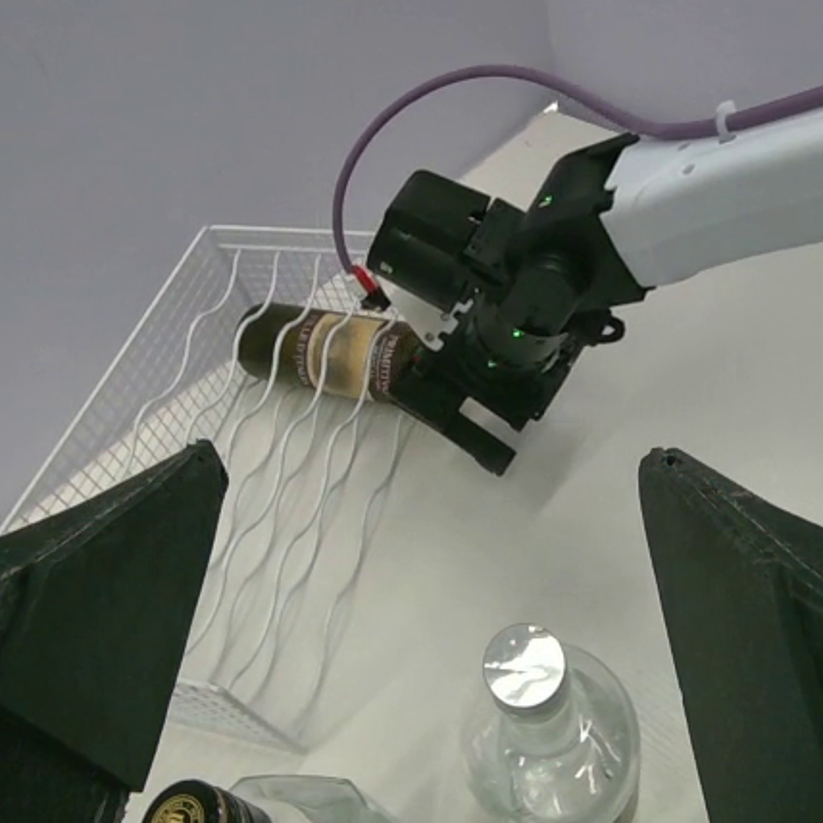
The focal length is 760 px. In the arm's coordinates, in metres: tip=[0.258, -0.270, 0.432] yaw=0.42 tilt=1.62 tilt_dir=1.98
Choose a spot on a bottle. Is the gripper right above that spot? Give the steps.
Bottle: at (550, 727)
Where the gripper would land: (542, 793)
Offset right in the image ≈ 0.008 m
Offset up in the image ≈ 0.013 m
Image right, in the arm's axes = (cos(yaw), sin(yaw)) = (cos(0.42), sin(0.42)) = (0.913, 0.408)
Image up, in the arm's axes = (-sin(yaw), cos(yaw)) = (-0.408, 0.913)
Move = offset right · image right + offset up · image up = 0.008 · (0.913, 0.408) + 0.013 · (-0.408, 0.913) = (0.002, 0.015) m
New position = tip + move = (0.258, -0.270) + (0.002, 0.015) = (0.260, -0.255) m
Distance to move = √(0.002² + 0.015²) = 0.015 m
Lined up (within 0.02 m)? 0.015 < 0.02, so yes
